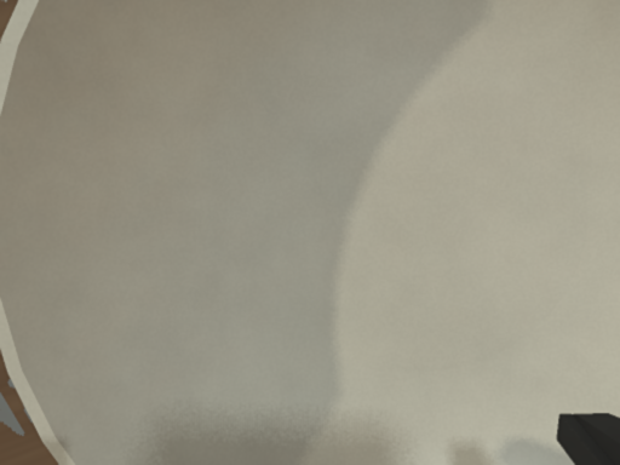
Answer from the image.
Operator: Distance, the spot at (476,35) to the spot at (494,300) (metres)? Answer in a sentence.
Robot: From the spot at (476,35) to the spot at (494,300) it is 0.067 metres.
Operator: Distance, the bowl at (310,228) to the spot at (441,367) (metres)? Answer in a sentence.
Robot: From the bowl at (310,228) to the spot at (441,367) it is 0.053 metres.
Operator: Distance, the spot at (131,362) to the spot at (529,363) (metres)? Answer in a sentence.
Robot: From the spot at (131,362) to the spot at (529,363) it is 0.103 metres.
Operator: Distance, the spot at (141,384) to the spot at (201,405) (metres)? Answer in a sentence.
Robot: From the spot at (141,384) to the spot at (201,405) it is 0.017 metres.
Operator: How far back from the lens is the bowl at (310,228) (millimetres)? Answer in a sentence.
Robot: The distance from the camera to the bowl at (310,228) is 136 millimetres.
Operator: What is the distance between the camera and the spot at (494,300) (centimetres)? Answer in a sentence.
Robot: From where the picture was taken, the spot at (494,300) is about 14.0 centimetres away.
